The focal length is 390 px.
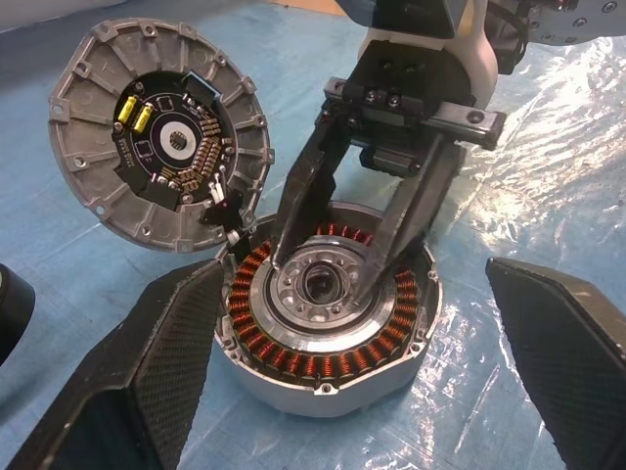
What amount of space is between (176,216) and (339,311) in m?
0.075

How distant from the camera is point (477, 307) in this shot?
7.16 inches

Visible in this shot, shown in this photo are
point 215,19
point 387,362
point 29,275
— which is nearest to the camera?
point 387,362

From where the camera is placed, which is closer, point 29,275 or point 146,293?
point 146,293

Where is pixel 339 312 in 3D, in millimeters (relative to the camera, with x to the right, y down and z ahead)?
(11, 28, 150)

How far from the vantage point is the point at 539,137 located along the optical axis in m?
0.277

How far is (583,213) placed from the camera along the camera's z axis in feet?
0.732

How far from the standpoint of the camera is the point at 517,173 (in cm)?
25.0

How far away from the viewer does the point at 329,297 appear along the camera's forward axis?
0.157 metres

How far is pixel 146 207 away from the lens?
0.144 meters

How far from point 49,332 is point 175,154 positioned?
104 millimetres

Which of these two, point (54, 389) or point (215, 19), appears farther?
point (215, 19)

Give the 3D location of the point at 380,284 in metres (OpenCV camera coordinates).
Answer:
(0.027, 0.018, 0.152)

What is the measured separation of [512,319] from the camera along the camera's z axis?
92 millimetres

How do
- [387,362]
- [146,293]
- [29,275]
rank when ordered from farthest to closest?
[29,275] → [387,362] → [146,293]

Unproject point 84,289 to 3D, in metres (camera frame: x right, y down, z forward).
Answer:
(-0.114, 0.025, 0.192)

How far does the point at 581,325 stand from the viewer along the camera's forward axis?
0.222 ft

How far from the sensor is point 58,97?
0.123 metres

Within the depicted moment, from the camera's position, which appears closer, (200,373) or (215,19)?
(200,373)

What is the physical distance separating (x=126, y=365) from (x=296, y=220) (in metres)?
0.113

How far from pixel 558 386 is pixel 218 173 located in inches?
5.64

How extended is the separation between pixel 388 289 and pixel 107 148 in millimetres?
117

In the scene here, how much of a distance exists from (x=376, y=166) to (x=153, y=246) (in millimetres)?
100
